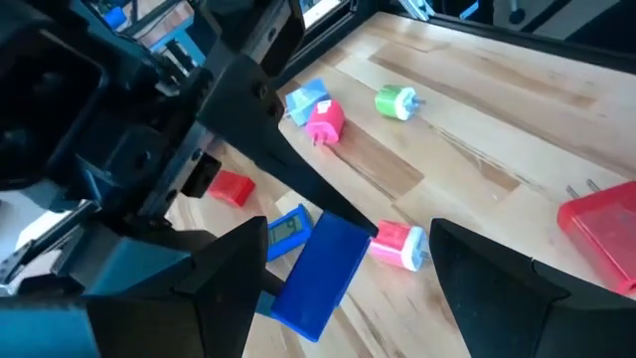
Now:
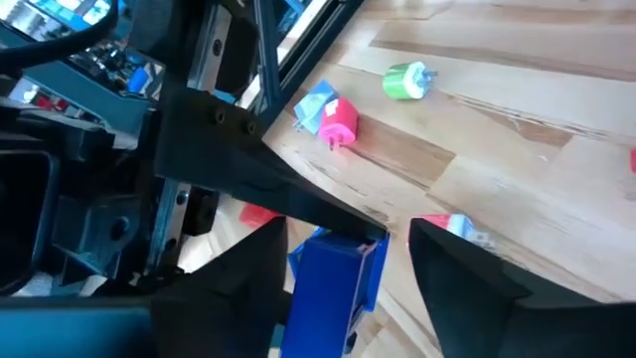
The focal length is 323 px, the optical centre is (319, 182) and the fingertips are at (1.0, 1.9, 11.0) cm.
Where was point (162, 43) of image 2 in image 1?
[237, 13]
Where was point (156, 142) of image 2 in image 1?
[203, 96]
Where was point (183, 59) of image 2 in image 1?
[239, 31]
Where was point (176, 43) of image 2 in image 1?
[241, 16]
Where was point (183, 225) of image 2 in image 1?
[186, 181]
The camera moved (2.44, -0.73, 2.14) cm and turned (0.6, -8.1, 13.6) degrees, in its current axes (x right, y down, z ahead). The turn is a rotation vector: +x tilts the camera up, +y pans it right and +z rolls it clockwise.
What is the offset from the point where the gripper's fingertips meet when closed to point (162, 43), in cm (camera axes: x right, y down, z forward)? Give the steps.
Same point in image 1: (237, 13)
Lens distortion: small
With the camera's turn undone = (237, 13) rotated by (-0.6, 8.1, -13.6) degrees = (249, 41)
Shift in x = 249 − 162 = 87 px
Pixels from centre = 249 − 319 = -70 px
Depth = (focal length × move right − pixels from centre × move ahead) / shift = (323 × 2.44 − (-70) × 2.14) / 87 = (788.12 − (-149.8)) / 87 = 937.92 / 87 = 10.8 cm
Right of the camera = (x − centre x) × depth / focal length = (162 − 319) × 10.8 / 323 = -5.2 cm
Down from the camera = (y − centre y) × depth / focal length = (43 − 182) × 10.8 / 323 = -4.6 cm
Offset = (right, down, depth) − fingertips = (-5.2, -4.6, 10.8) − (1.0, 1.9, 11.0) = (-6.2, -6.5, -0.2) cm
Would the fingertips close on that exact spot? no
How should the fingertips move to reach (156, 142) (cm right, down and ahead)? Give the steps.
Same point in image 1: (203, 96)
Lens distortion: small
With the camera's turn undone = (203, 96) rotated by (-0.6, 8.1, -13.6) degrees = (237, 126)
Shift in x = 237 − 156 = 81 px
Pixels from centre = 237 − 319 = -82 px
Depth = (focal length × move right − pixels from centre × move ahead) / shift = (323 × 2.44 − (-82) × 2.14) / 81 = (788.12 − (-175.48)) / 81 = 963.6 / 81 = 11.9 cm
Right of the camera = (x − centre x) × depth / focal length = (156 − 319) × 11.9 / 323 = -6.0 cm
Down from the camera = (y − centre y) × depth / focal length = (142 − 182) × 11.9 / 323 = -1.5 cm
Offset = (right, down, depth) − fingertips = (-6.0, -1.5, 11.9) − (1.0, 1.9, 11.0) = (-7.0, -3.4, 0.9) cm
Would the fingertips close on that exact spot? no
